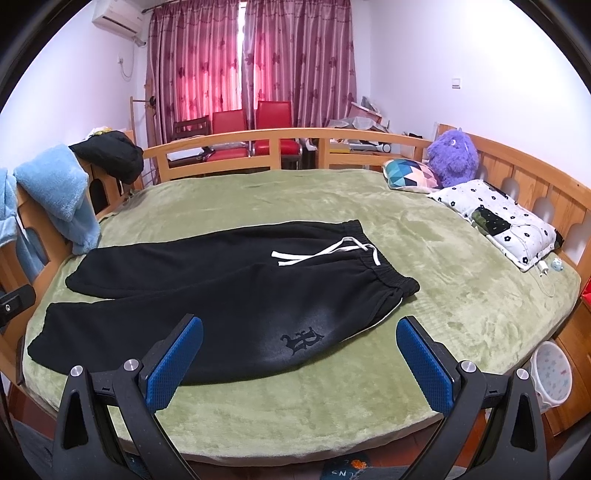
larger camera distance the wooden-framed bed @ x=259, y=135 or the white drawstring @ x=325, y=253: The wooden-framed bed
distance camera to the green blanket @ x=332, y=199: 895 mm
d(the purple plush toy @ x=453, y=157, the dark emblem @ x=301, y=340): 1255 mm
farther item, the patterned cushion @ x=410, y=175 vs the surface at x=380, y=421: The patterned cushion @ x=410, y=175
